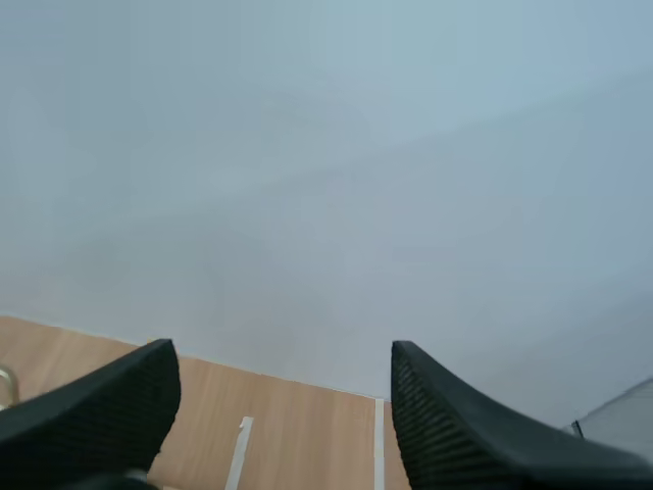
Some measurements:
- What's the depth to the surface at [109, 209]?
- The surface at [109, 209] sits about 0.341 m away.
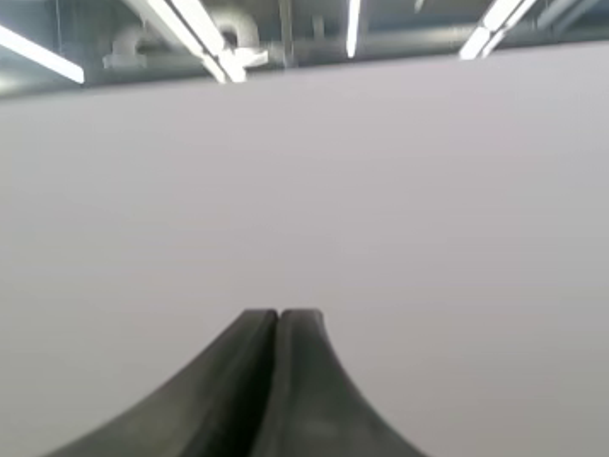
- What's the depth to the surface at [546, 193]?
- The surface at [546, 193] sits about 0.476 m away.
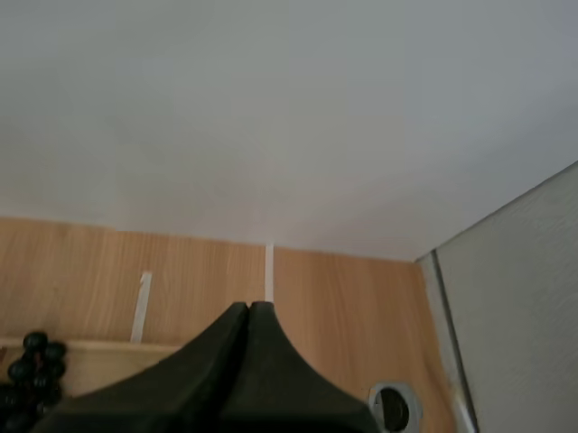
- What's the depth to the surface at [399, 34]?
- The surface at [399, 34] sits about 0.233 m away.
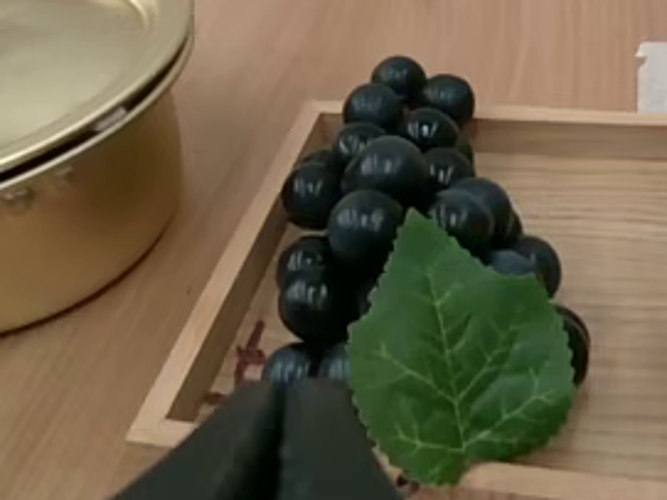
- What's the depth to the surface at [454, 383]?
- The surface at [454, 383] sits about 0.225 m away.
